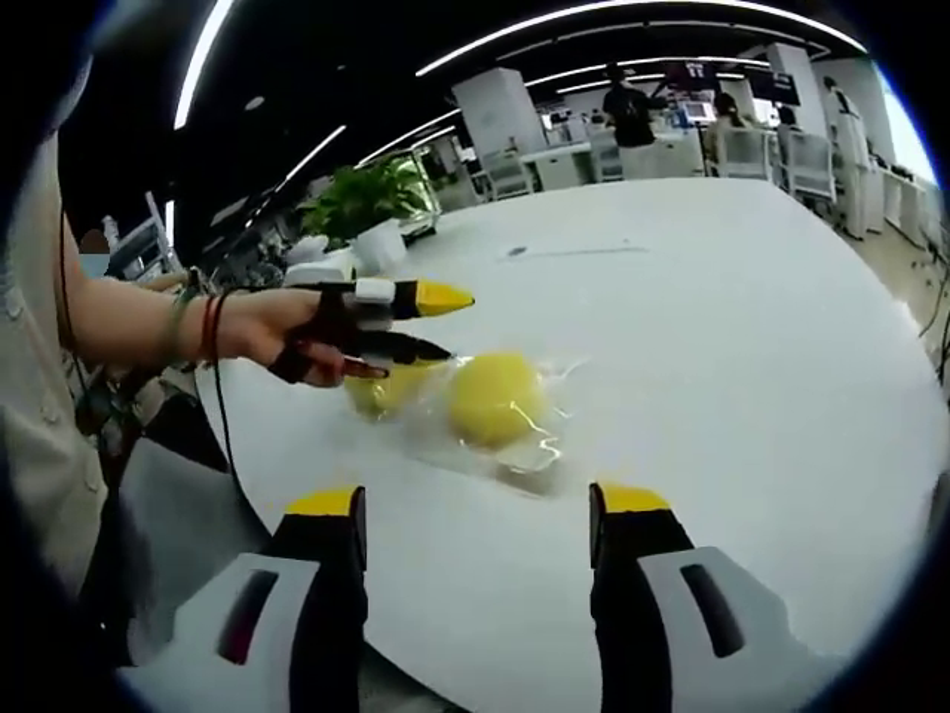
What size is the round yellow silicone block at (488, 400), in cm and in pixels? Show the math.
Actual size ≈ 7.9 cm
Edge pixels: (449, 413), (540, 385)
Size in pixels = √((540 − 449)² + (413 − 385)²) = 95 px
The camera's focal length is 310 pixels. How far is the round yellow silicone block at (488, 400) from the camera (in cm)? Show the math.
Depth = focal length × actual size ÷ size in pixels = 310 × 7.9 ÷ 95 = 25.8 cm
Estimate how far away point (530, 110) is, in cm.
413.0
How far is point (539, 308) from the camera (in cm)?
40.0
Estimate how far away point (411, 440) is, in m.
0.29
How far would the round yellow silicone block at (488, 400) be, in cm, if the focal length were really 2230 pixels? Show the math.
Depth = focal length × actual size ÷ size in pixels = 2230 × 7.9 ÷ 95 = 185.4 cm
